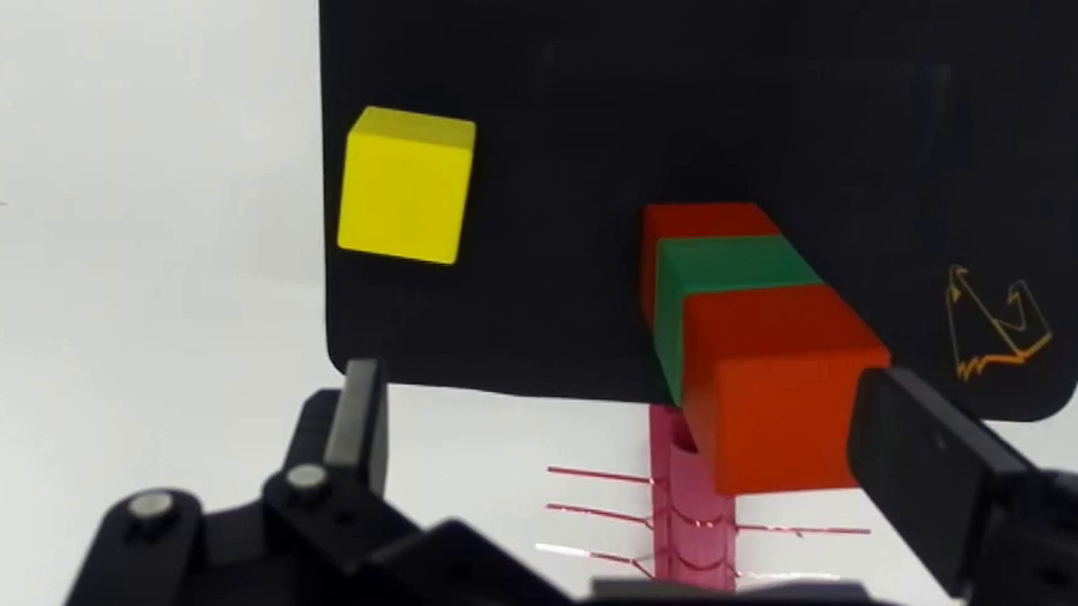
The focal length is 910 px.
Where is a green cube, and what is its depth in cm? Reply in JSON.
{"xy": [730, 261], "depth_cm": 33.3}
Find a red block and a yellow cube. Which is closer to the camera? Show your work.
Red block: pixel (779, 346), depth ~ 27.3 cm
Yellow cube: pixel (408, 149), depth ~ 34.9 cm
Compare the depths: 27.3 < 34.9
Closer: red block
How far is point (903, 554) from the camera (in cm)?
48.4
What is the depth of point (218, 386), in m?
0.460
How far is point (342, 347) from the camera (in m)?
0.446
